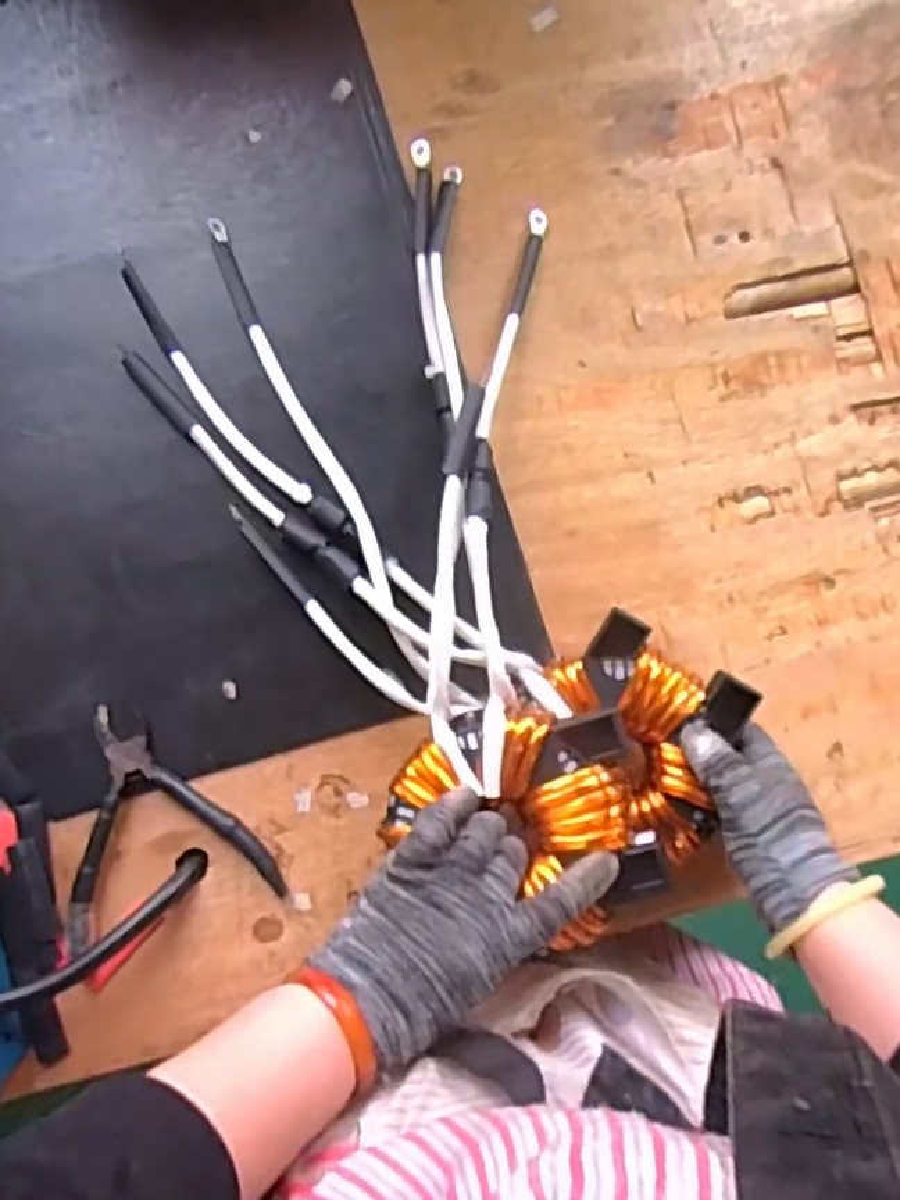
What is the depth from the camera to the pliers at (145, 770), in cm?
54.4
